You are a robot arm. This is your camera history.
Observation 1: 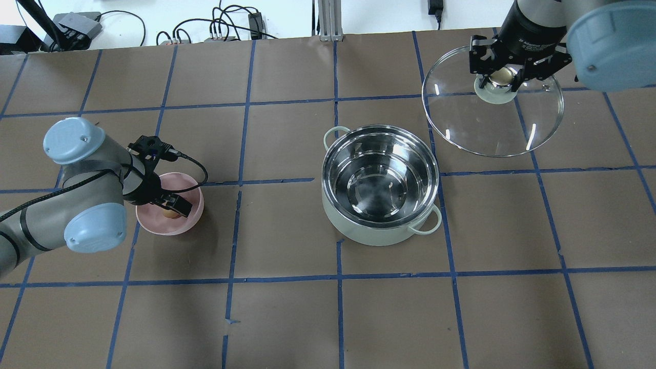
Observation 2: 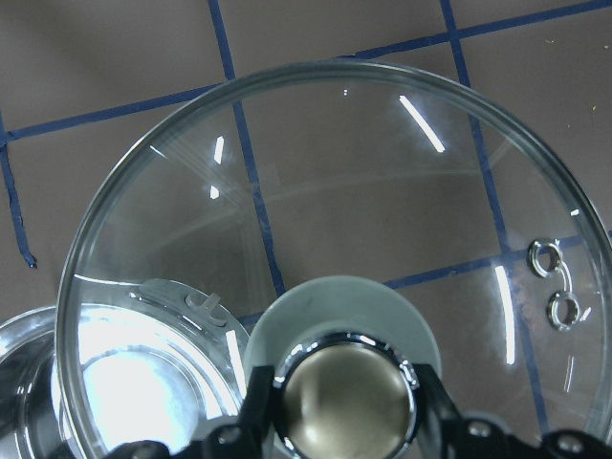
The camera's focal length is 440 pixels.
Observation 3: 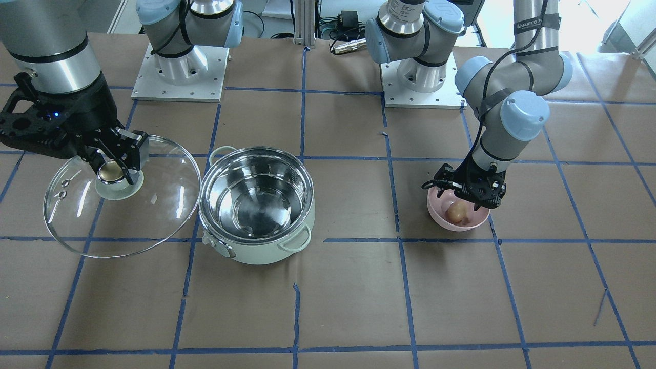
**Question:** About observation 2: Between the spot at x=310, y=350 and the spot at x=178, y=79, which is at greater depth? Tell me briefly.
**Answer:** The spot at x=178, y=79 is farther.

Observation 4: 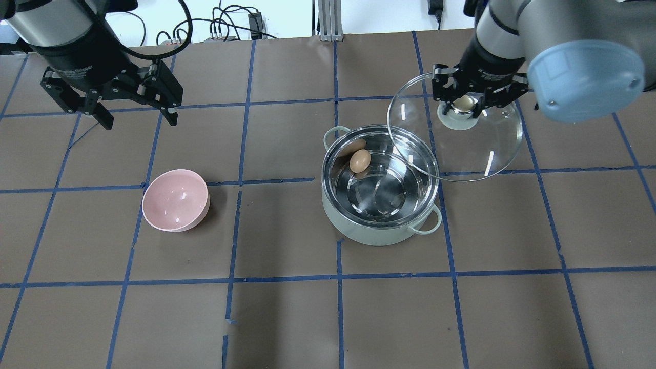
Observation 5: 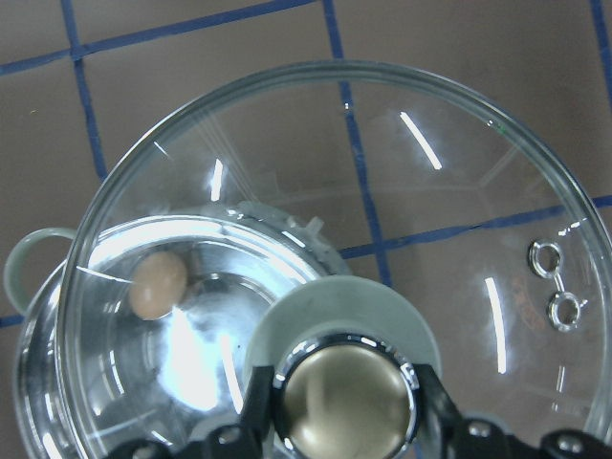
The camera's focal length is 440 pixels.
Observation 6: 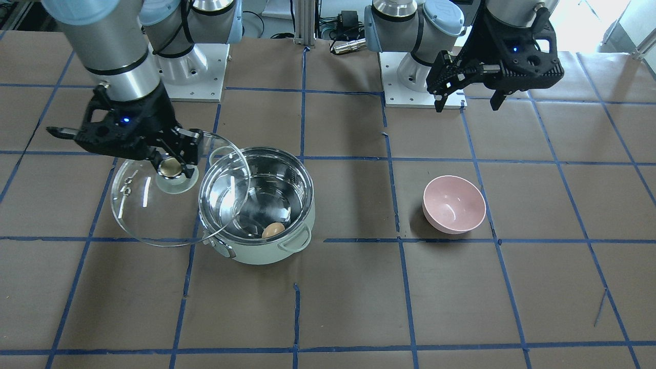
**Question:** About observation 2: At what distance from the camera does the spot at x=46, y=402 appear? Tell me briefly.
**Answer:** The spot at x=46, y=402 sits about 15.8 inches away.

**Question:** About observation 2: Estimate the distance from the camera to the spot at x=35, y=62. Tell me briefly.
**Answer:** The depth is 17.9 inches.

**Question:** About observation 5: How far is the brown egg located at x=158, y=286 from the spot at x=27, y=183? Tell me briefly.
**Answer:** Straight line: 10.1 inches.

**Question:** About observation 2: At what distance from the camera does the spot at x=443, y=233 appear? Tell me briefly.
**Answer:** Roughly 18.0 inches from the viewpoint.

